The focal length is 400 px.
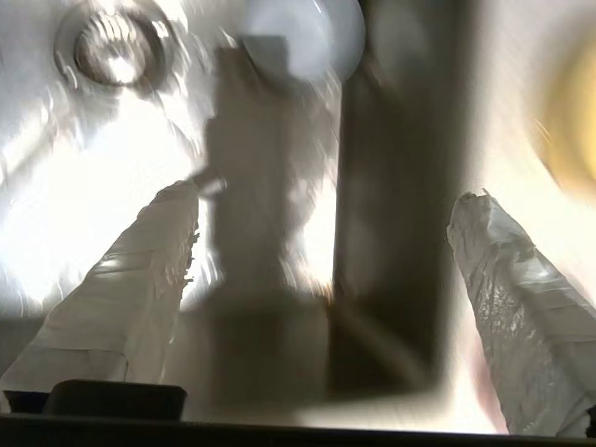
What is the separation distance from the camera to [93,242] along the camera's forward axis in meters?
0.413

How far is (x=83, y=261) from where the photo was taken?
0.413 metres

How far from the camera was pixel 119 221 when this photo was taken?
16.42 inches

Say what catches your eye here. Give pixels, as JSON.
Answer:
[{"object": "white bowl", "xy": [301, 34]}, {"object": "counter", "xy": [509, 156]}]

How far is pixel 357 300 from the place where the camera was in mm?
439
